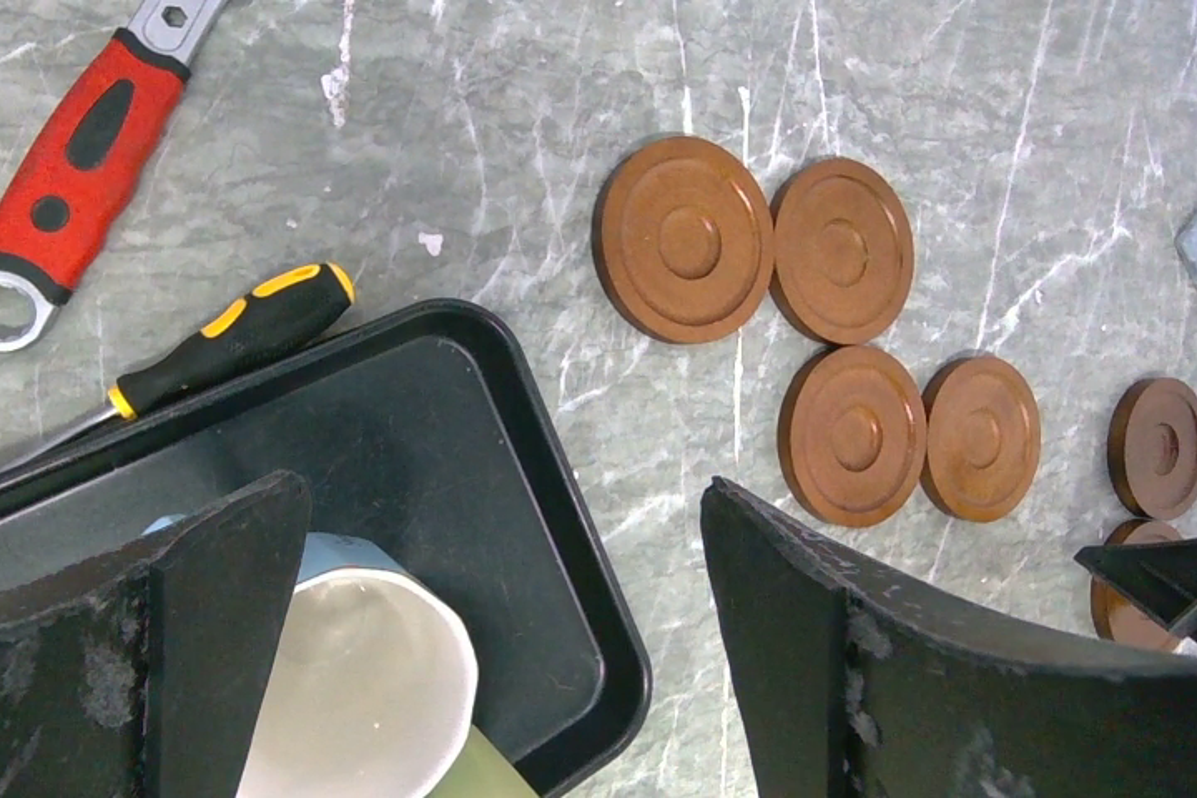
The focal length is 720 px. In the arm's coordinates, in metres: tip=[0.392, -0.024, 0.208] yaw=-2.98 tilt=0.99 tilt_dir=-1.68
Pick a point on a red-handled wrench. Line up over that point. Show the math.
Red-handled wrench: pixel (68, 192)
Where the gripper would land: (356, 461)
Gap right in the picture: about -0.115 m
Gap up in the picture: about 0.104 m
Picture right, in the arm's axes = (cos(yaw), sin(yaw)) = (cos(-2.98), sin(-2.98)) = (-0.987, -0.161)
Picture up, in the arm's axes = (-sin(yaw), cos(yaw)) = (0.161, -0.987)
Move = gap right * picture right + gap up * picture up = -0.115 * (-0.987, -0.161) + 0.104 * (0.161, -0.987) = (0.130, -0.084) m
Target = tip + move = (0.392, -0.024) + (0.130, -0.084) = (0.522, -0.108) m
Length of the move = sqrt(0.130^2 + (-0.084)^2) = 0.155 m
Lined up before the move (within 0.02 m)? 0.155 >= 0.02, so no
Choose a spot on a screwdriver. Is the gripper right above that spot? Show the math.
Screwdriver: pixel (295, 306)
Where the gripper would land: (356, 461)
Gap right in the picture: about -0.031 m
Gap up in the picture: about 0.064 m
Picture right, in the arm's axes = (cos(yaw), sin(yaw)) = (cos(-2.98), sin(-2.98)) = (-0.987, -0.161)
Picture up, in the arm's axes = (-sin(yaw), cos(yaw)) = (0.161, -0.987)
Move = gap right * picture right + gap up * picture up = -0.031 * (-0.987, -0.161) + 0.064 * (0.161, -0.987) = (0.041, -0.058) m
Target = tip + move = (0.392, -0.024) + (0.041, -0.058) = (0.433, -0.082) m
Length of the move = sqrt(0.041^2 + (-0.058)^2) = 0.071 m
Lined up (within 0.02 m)? 0.071 >= 0.02, so no
